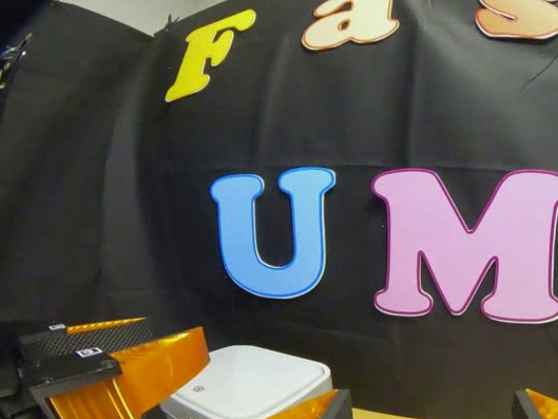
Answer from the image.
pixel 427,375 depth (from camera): 61cm
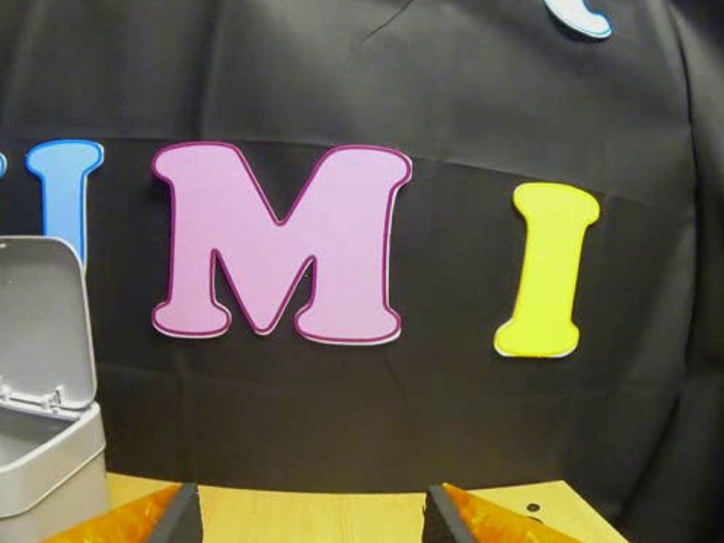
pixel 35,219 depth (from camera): 62cm
